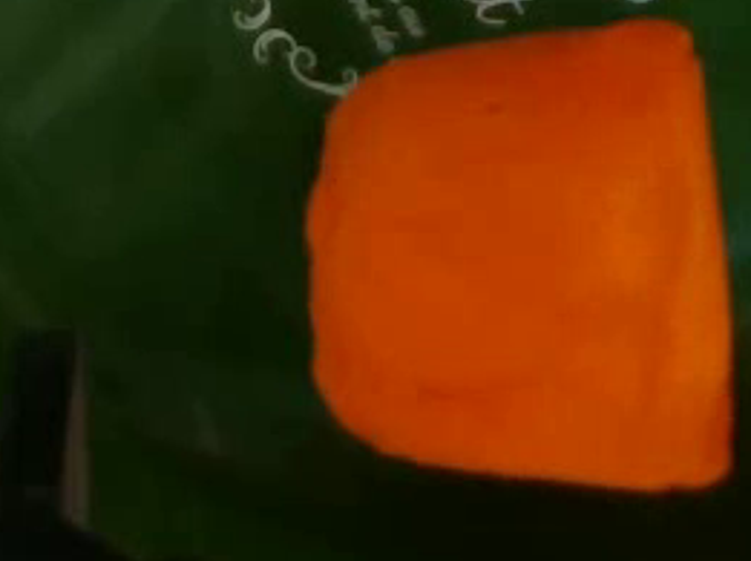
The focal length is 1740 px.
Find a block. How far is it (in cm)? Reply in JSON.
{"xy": [522, 251], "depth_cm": 20.9}
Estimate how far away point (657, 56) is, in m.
0.217
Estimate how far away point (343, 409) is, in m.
0.225
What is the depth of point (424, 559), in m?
0.241
